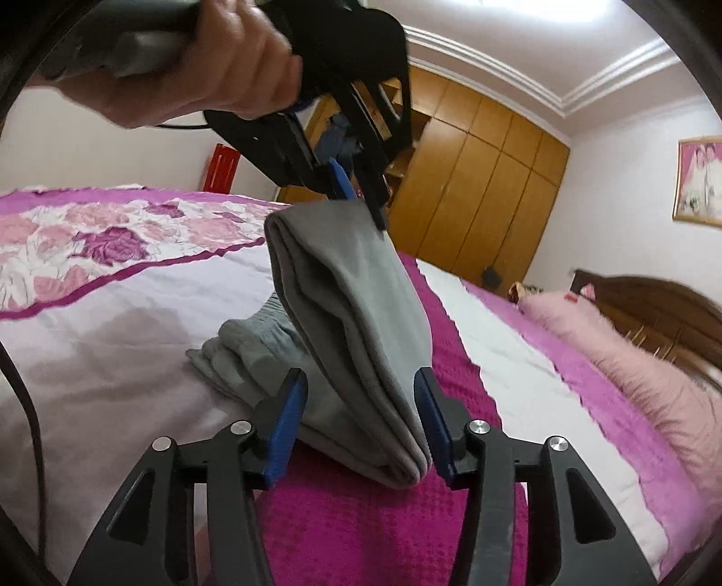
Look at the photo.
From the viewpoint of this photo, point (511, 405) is 28.3 centimeters away.
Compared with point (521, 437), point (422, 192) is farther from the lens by 236.3 centimeters.
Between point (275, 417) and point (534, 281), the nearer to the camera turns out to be point (275, 417).
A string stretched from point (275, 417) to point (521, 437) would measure 25.7 centimeters.
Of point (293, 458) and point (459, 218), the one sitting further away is point (459, 218).
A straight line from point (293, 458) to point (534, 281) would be 293.5 centimeters long.
